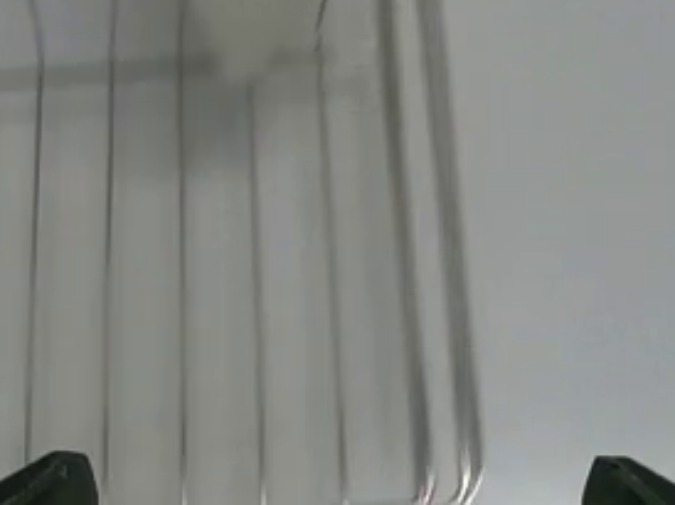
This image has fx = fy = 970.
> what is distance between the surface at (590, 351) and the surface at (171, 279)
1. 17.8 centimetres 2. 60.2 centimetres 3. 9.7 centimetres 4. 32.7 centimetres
1.
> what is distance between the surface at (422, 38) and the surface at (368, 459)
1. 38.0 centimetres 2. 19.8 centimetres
2.
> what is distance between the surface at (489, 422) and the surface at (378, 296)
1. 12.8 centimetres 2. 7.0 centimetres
2.
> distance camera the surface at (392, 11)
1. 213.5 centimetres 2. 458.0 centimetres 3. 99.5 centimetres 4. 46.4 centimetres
4.
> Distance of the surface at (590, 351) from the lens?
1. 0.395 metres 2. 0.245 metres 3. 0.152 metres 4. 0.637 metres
1.
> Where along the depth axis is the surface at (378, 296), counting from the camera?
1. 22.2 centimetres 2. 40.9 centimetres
2.
